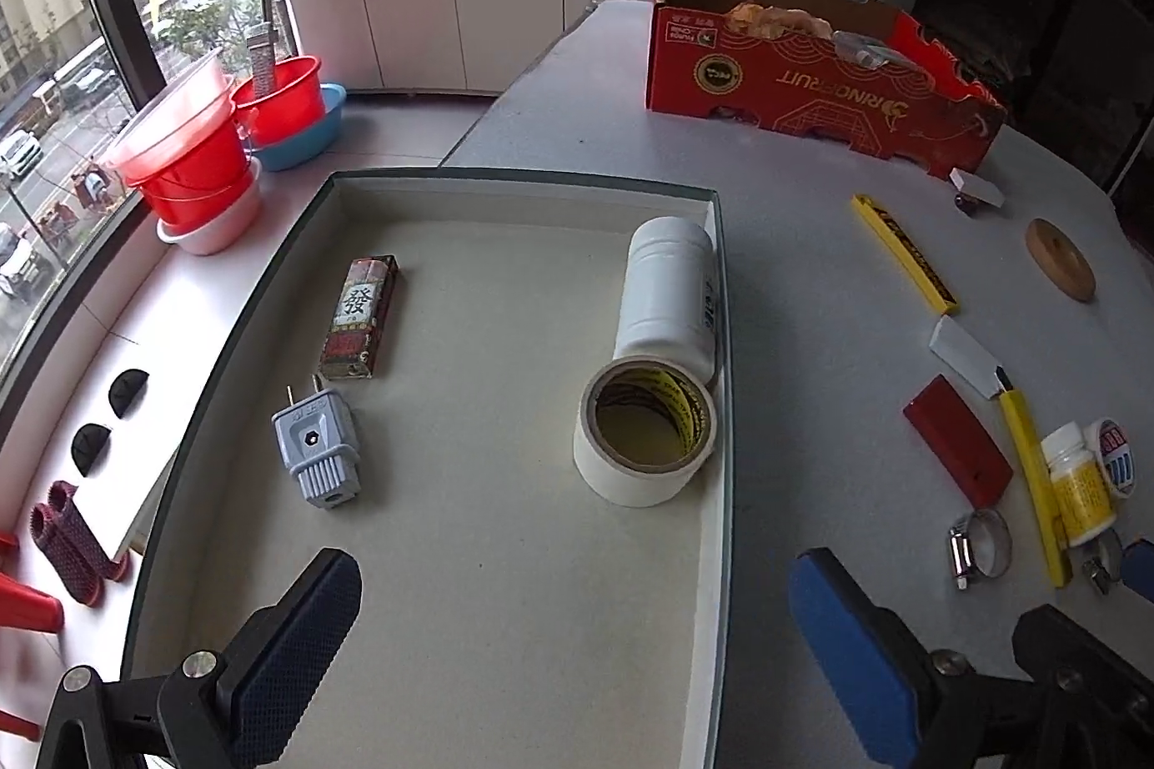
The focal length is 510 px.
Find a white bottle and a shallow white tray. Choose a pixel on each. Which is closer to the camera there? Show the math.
White bottle: pixel (668, 306), depth ≈ 18.6 cm
Shallow white tray: pixel (510, 716), depth ≈ 15.1 cm
Compare the depths: 15.1 < 18.6
Answer: shallow white tray
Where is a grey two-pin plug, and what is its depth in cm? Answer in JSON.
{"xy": [316, 430], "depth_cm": 18.0}
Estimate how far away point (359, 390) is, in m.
0.208
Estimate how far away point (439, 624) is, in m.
0.165
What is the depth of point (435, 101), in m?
1.296
